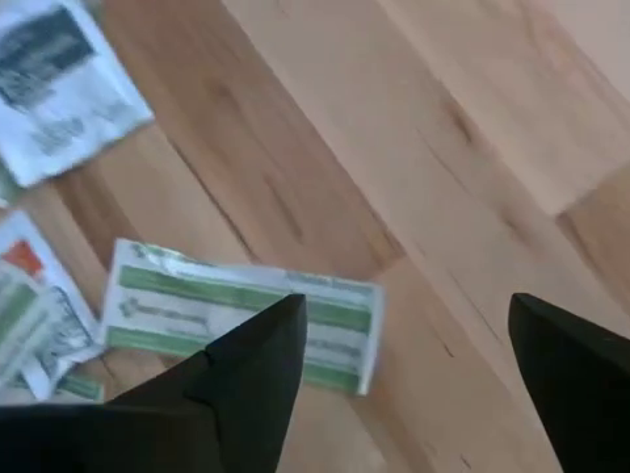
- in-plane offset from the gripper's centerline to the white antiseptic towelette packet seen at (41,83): Left 12.9 centimeters, up 5.4 centimeters.
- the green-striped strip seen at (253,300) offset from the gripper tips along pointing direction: 2.9 centimeters.
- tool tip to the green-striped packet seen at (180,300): 8.2 centimeters.
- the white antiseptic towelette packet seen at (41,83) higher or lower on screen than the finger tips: Higher.
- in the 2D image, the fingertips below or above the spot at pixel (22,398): Above.
